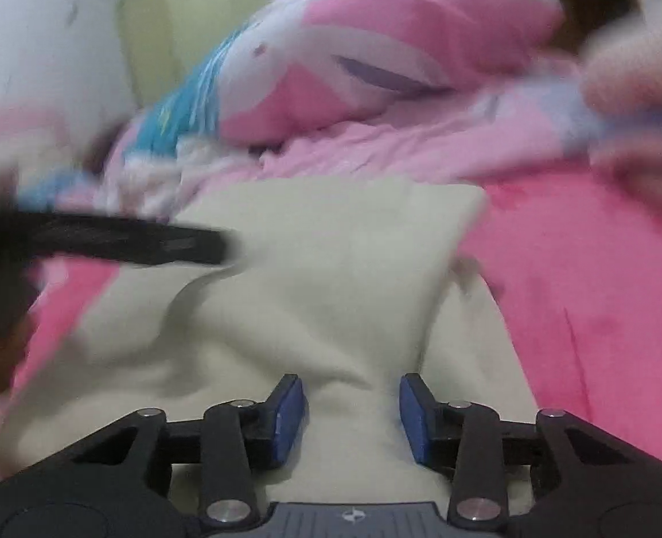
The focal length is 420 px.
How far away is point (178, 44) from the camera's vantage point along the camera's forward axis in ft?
6.646

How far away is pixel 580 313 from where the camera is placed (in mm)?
203

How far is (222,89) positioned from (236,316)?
75.2 centimetres

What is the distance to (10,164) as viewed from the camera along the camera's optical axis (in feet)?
3.650

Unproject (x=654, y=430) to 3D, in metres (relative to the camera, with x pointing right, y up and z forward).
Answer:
(0.120, -0.059, 0.118)

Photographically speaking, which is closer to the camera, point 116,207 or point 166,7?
point 116,207

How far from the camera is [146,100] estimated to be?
87.31 inches

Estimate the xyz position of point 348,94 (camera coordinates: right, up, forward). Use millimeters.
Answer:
(28, 305, 709)

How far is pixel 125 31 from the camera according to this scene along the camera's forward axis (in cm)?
204.7

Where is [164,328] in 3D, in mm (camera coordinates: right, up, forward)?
(-69, -24, 167)

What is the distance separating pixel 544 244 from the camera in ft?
1.008

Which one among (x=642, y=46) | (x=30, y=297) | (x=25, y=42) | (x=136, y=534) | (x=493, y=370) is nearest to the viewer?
(x=136, y=534)

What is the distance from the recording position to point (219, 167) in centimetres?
73.8

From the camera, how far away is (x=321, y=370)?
0.141 m

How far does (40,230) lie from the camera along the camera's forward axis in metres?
0.131

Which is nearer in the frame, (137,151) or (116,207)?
(116,207)

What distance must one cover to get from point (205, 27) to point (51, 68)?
856 millimetres

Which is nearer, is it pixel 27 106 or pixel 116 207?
pixel 116 207

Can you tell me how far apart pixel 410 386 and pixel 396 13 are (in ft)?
2.120

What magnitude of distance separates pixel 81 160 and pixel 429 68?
1324mm

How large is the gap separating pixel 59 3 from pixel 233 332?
239.8 centimetres

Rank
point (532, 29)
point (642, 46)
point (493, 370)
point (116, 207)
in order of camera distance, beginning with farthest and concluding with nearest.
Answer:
point (116, 207) > point (532, 29) > point (642, 46) > point (493, 370)

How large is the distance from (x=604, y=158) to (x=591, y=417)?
0.400m
